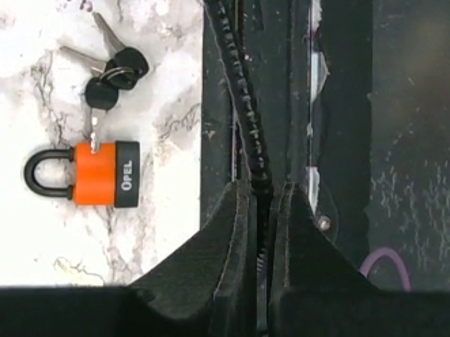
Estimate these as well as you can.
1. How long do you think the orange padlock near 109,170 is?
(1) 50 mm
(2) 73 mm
(2)
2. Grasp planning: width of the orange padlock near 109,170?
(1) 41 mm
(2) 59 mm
(1)
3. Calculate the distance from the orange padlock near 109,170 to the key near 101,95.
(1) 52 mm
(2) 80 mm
(1)
